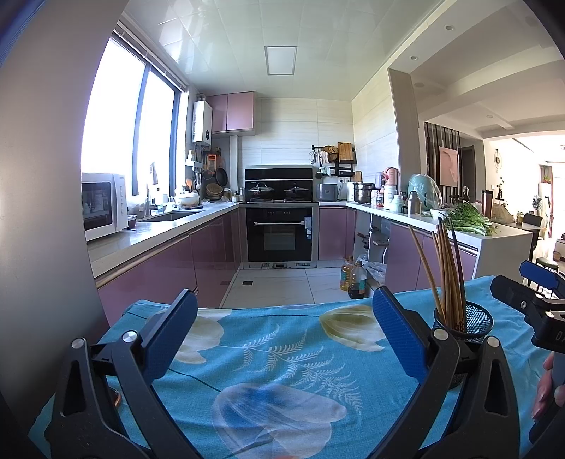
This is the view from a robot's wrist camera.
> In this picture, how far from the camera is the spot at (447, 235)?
Around 25cm
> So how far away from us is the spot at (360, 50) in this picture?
Around 141cm
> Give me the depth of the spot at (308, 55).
Around 159cm
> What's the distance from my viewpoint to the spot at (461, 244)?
Around 69cm
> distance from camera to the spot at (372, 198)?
Around 204cm
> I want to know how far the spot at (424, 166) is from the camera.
Around 293cm
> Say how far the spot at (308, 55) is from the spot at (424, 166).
Around 255cm
